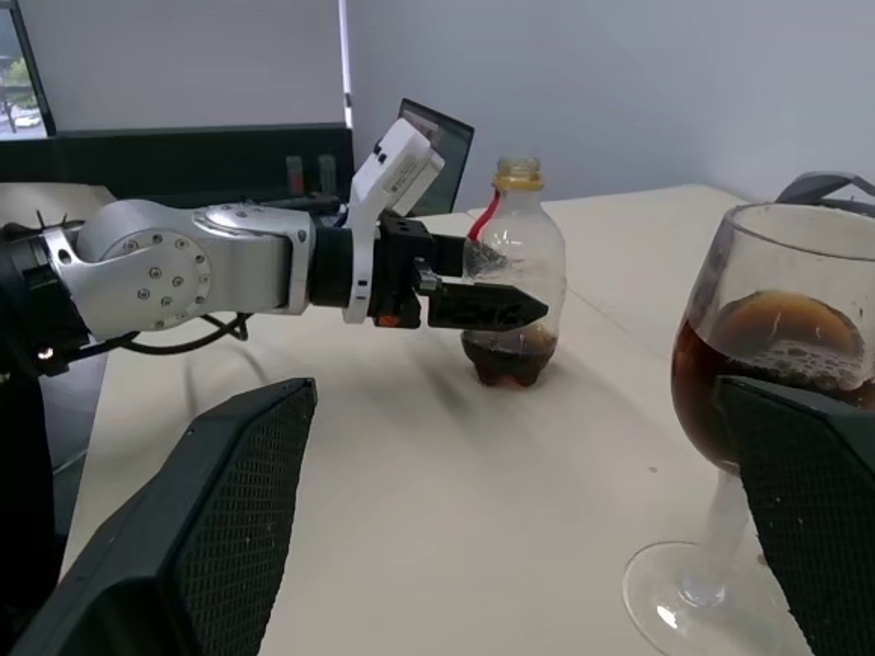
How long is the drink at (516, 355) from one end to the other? 53 mm.
